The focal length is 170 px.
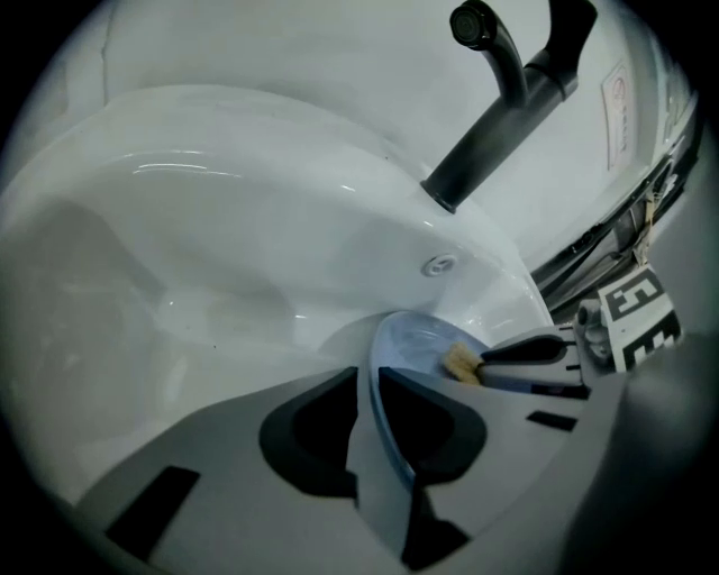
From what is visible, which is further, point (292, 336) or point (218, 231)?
point (292, 336)

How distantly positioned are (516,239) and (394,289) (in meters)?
0.381

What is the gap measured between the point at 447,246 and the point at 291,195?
0.123 m

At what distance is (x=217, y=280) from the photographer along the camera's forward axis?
0.097 metres

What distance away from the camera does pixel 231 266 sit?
94 millimetres

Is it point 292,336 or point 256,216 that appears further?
point 292,336

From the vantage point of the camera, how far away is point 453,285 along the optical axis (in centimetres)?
17.9

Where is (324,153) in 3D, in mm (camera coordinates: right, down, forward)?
(-23, -84, 88)

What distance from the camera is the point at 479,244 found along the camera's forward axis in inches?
6.28

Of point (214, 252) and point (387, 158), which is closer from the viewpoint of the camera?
point (214, 252)

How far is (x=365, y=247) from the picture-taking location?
0.374 ft

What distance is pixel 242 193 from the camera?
6.5 cm

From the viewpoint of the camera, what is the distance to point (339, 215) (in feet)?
0.298

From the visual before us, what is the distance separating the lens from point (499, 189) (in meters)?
0.205

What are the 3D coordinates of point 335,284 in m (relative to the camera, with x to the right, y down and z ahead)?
(-0.020, -0.002, 0.135)

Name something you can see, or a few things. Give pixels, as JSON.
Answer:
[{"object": "plate", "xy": [421, 340]}]

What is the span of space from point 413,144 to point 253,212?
196mm

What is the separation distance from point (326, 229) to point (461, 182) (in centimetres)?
12.4
